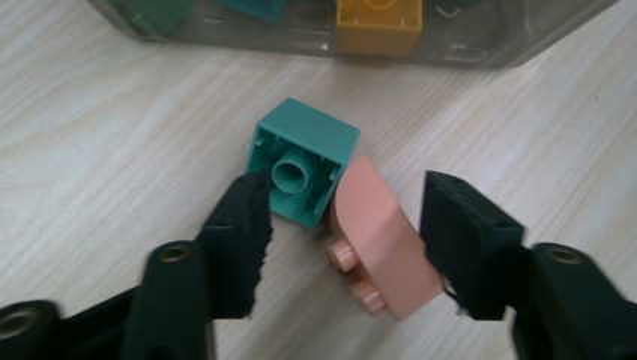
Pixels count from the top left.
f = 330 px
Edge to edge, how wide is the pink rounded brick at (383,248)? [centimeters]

around 2.4 cm

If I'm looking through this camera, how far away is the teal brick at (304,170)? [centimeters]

around 10.3 cm

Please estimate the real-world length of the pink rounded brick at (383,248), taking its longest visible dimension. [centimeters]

around 4.1 cm

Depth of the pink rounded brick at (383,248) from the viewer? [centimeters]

around 9.2 cm

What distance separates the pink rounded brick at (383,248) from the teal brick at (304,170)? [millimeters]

around 34 mm

